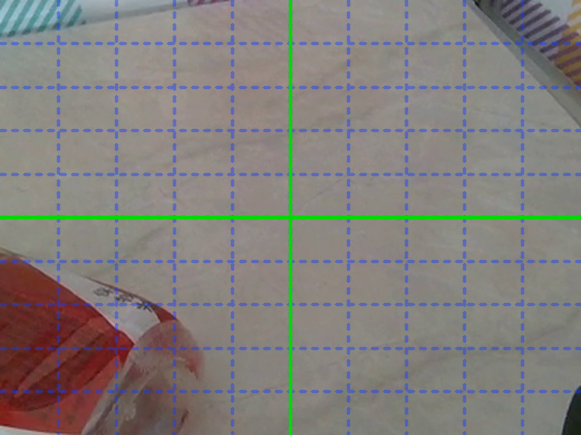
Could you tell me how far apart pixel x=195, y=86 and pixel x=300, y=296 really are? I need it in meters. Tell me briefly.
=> approx 0.187 m
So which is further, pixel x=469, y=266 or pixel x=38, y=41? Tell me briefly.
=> Pixel x=38, y=41, I'd say.
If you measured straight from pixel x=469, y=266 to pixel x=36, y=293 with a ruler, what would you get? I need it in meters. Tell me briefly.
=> It's about 0.184 m.
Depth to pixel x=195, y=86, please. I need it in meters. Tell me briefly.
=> Around 0.389 m.
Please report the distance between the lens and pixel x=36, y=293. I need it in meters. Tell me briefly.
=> Somewhere near 0.194 m.
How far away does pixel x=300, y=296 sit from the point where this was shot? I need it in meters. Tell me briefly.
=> It's roughly 0.266 m from the lens.
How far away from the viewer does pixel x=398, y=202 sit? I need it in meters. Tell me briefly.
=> It's 0.303 m away.
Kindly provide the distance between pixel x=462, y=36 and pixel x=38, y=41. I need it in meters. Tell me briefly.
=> Just about 0.321 m.
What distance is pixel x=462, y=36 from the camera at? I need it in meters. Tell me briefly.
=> Pixel x=462, y=36 sits about 0.412 m away.
